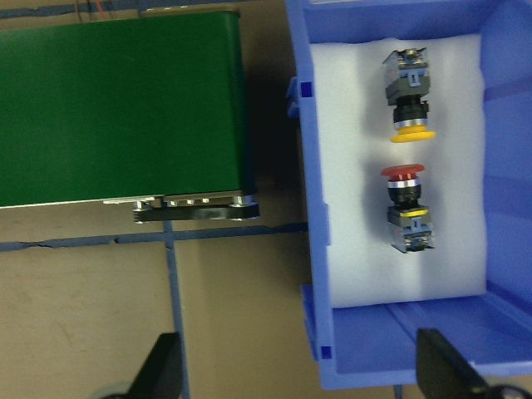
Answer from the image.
Test item: indicate whether the red-capped button is located left or right of the gripper. Answer: right
I'd like to know the vertical offset, gripper frame, from my fingers' line to the red-capped button. Answer: up: 6.5 centimetres
Forward gap along the tool axis between gripper tips and the red-capped button? Answer: 20.2 centimetres
